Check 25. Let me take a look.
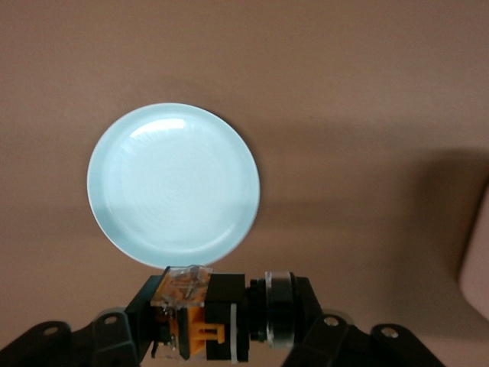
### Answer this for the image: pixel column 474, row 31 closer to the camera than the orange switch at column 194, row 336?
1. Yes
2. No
2.

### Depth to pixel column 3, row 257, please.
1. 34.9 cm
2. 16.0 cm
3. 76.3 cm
1.

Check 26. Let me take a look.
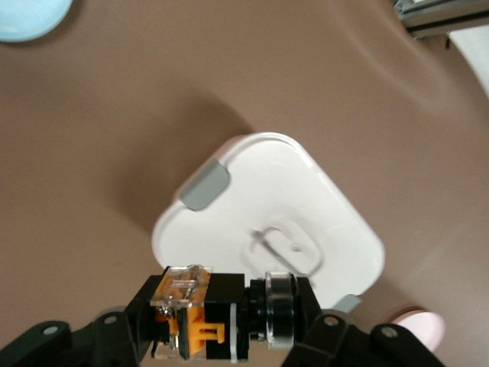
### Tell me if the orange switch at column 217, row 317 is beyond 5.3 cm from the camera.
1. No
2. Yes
2.

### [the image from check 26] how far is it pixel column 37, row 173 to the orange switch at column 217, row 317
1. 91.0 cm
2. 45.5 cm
2.

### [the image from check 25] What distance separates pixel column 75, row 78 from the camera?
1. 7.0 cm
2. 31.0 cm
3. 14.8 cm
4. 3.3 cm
2.

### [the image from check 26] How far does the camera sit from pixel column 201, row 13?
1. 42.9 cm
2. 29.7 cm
1.

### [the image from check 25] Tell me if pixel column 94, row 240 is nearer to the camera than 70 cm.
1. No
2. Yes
2.

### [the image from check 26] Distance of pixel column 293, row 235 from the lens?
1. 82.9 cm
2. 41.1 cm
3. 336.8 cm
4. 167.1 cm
2.

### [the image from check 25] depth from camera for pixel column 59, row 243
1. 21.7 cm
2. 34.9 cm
2.

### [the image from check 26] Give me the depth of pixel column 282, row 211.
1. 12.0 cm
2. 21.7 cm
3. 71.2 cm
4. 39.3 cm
4.

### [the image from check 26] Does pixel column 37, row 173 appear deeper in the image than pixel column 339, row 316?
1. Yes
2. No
1.

